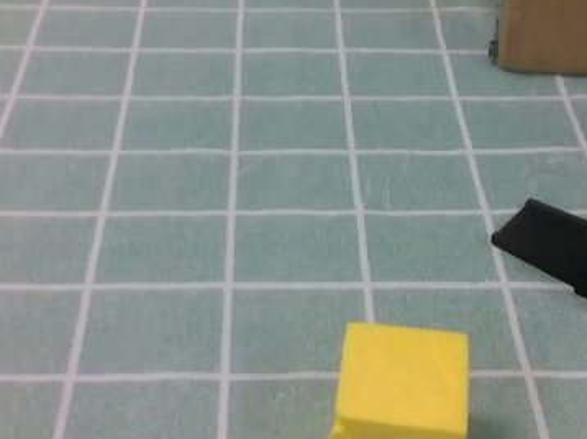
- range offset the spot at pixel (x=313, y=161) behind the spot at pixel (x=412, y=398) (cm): 14.0
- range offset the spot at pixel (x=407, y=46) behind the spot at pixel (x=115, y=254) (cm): 11.2
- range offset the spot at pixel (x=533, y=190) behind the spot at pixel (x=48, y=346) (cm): 6.2
